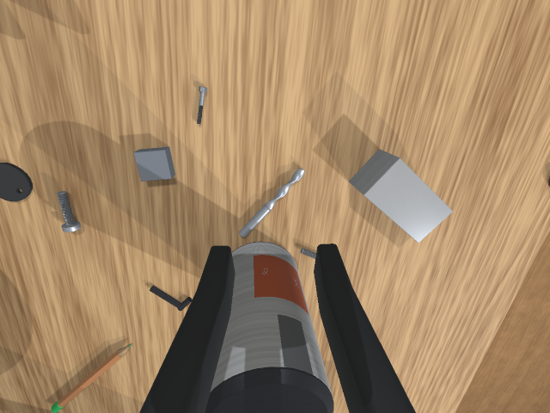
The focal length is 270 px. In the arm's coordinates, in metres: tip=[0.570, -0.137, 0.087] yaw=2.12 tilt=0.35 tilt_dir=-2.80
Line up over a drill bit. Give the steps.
Drill bit: at (270, 204)
Spot straight below the gripper: (261, 174)
Error right in the picture ≈ 0.006 m
Error up in the picture ≈ -0.024 m
Picture right, in the arm's axes = (cos(yaw), sin(yaw)) = (cos(2.12), sin(2.12)) = (-0.522, 0.853)
Picture up, in the arm's axes = (-sin(yaw), cos(yaw)) = (-0.853, -0.522)
Move = error right × picture right + error up × picture up = 0.006 × (-0.522, 0.853) + (-0.024) × (-0.853, -0.522) = (0.017, 0.018) m
Target = tip + move = (0.570, -0.137) + (0.017, 0.018) = (0.587, -0.119) m
Distance to move = √(0.017² + 0.018²) = 0.025 m
Lined up before the move (within 0.02 m)? 0.025 ≥ 0.02, so no
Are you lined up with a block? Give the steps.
Block: at (155, 163)
Spot straight below the gripper: (261, 174)
Error right in the picture ≈ -0.073 m
Error up in the picture ≈ 0.013 m
Picture right, in the arm's axes = (cos(yaw), sin(yaw)) = (cos(2.12), sin(2.12)) = (-0.522, 0.853)
Picture up, in the arm's axes = (-sin(yaw), cos(yaw)) = (-0.853, -0.522)
Move = error right × picture right + error up × picture up = -0.073 × (-0.522, 0.853) + 0.013 × (-0.853, -0.522) = (0.027, -0.069) m
Target = tip + move = (0.570, -0.137) + (0.027, -0.069) = (0.597, -0.206) m
Distance to move = √(0.027² + (-0.069)²) = 0.074 m
Lined up (within 0.02 m)? 0.074 ≥ 0.02, so no
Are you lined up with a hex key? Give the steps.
Hex key: at (171, 298)
Spot straight below the gripper: (261, 174)
Error right in the picture ≈ -0.083 m
Error up in the picture ≈ -0.110 m
Picture right, in the arm's axes = (cos(yaw), sin(yaw)) = (cos(2.12), sin(2.12)) = (-0.522, 0.853)
Picture up, in the arm's axes = (-sin(yaw), cos(yaw)) = (-0.853, -0.522)
Move = error right × picture right + error up × picture up = -0.083 × (-0.522, 0.853) + (-0.110) × (-0.853, -0.522) = (0.137, -0.013) m
Target = tip + move = (0.570, -0.137) + (0.137, -0.013) = (0.707, -0.150) m
Distance to move = √(0.137² + (-0.013)²) = 0.138 m
Lined up (within 0.02 m)? 0.138 ≥ 0.02, so no
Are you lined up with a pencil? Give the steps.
Pencil: at (89, 379)
Spot straight below the gripper: (261, 174)
Error right in the picture ≈ -0.171 m
Error up in the picture ≈ -0.195 m
Picture right, in the arm's axes = (cos(yaw), sin(yaw)) = (cos(2.12), sin(2.12)) = (-0.522, 0.853)
Picture up, in the arm's axes = (-sin(yaw), cos(yaw)) = (-0.853, -0.522)
Move = error right × picture right + error up × picture up = -0.171 × (-0.522, 0.853) + (-0.195) × (-0.853, -0.522) = (0.256, -0.044) m
Target = tip + move = (0.570, -0.137) + (0.256, -0.044) = (0.826, -0.181) m
Distance to move = √(0.256² + (-0.044)²) = 0.260 m
Lined up (within 0.02 m)? 0.260 ≥ 0.02, so no
